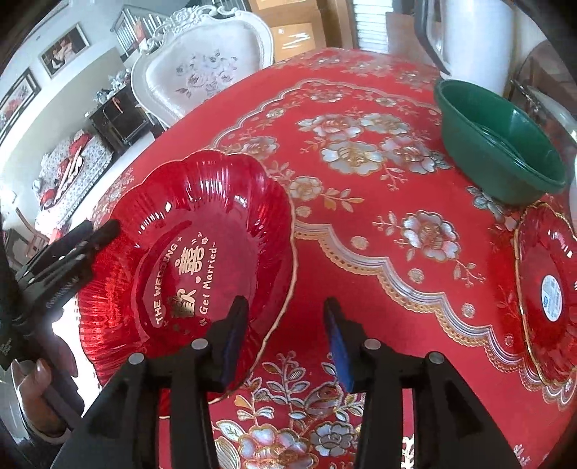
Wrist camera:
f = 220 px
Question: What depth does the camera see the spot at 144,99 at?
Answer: About 494 millimetres.

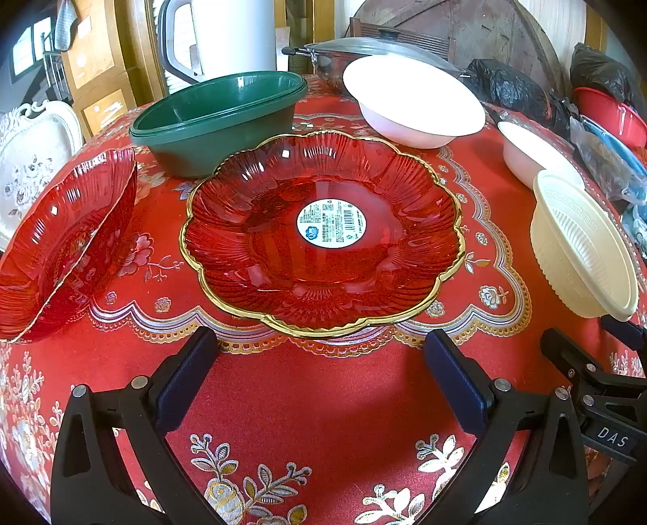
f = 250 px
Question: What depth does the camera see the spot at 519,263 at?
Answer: About 144 millimetres.

